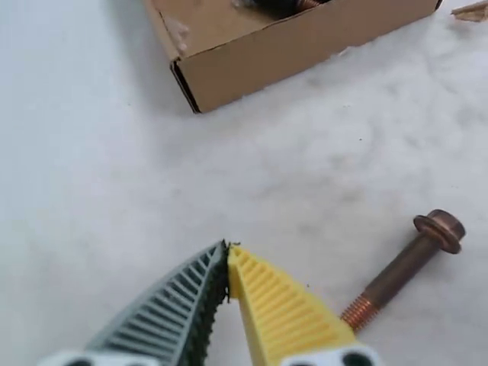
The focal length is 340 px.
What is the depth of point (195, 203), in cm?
18.8
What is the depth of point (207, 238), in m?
0.179
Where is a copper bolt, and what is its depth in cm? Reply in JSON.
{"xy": [403, 264], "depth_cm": 15.1}
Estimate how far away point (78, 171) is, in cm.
21.1
